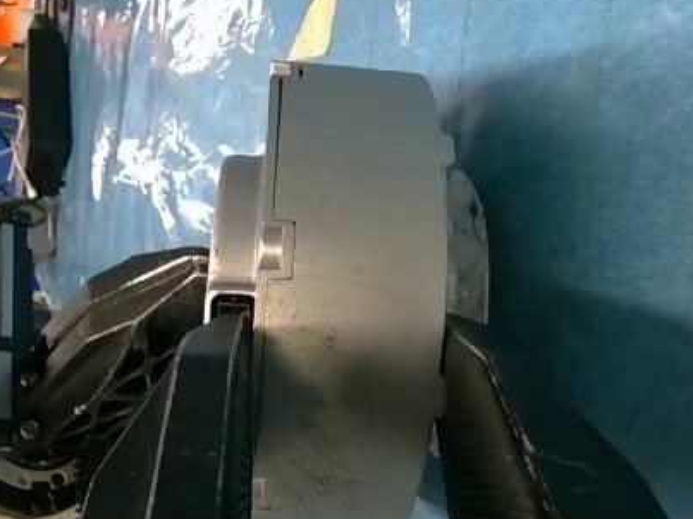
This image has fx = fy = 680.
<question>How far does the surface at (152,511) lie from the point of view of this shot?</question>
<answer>0.059 m</answer>
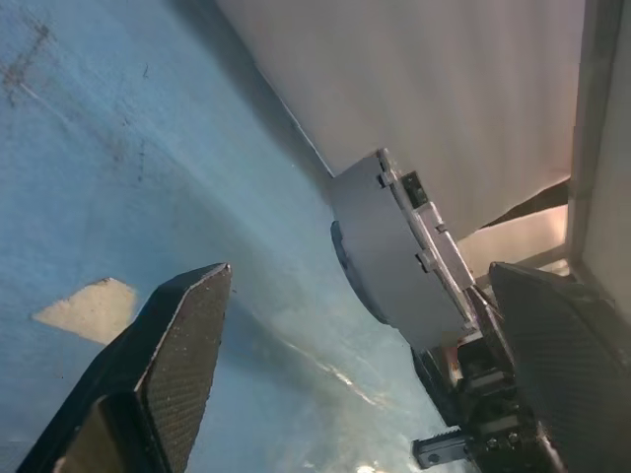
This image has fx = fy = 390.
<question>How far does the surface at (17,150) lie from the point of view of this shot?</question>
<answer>0.129 m</answer>
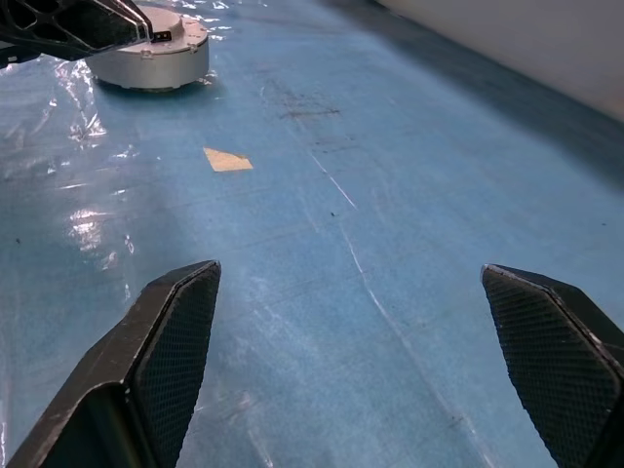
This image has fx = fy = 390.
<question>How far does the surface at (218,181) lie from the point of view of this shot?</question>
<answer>0.231 m</answer>
